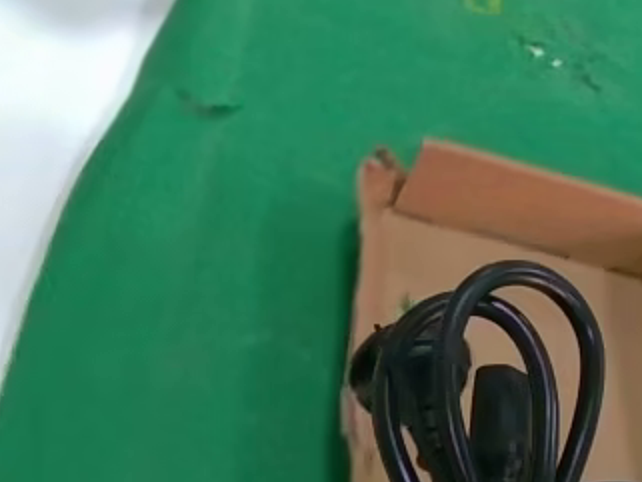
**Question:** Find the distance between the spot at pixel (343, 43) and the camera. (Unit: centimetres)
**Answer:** 53.1cm

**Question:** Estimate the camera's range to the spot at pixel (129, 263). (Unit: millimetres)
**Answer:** 397mm

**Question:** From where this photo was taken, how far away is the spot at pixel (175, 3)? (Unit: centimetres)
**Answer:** 49.9cm

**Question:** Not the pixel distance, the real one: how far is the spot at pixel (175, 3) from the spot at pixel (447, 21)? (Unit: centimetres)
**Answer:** 19.2cm

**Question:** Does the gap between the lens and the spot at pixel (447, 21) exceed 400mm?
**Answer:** yes

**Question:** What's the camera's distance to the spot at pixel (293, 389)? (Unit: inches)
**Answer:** 14.9in

